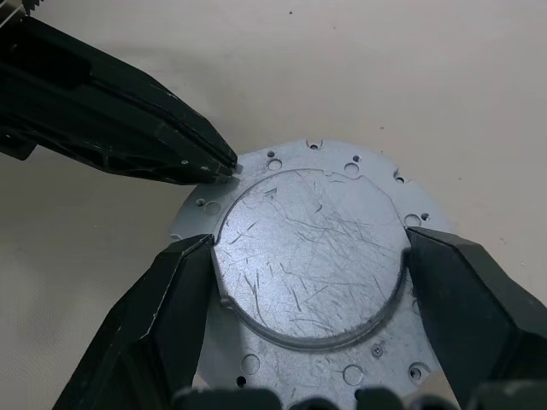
* **distance from camera to point <361, 202>:** 10.3 centimeters
* **farther from camera (point <281, 17> vs point <226, 342>):** Point <281, 17>
* **measured depth of point <244, 85>:** 17.9 centimeters
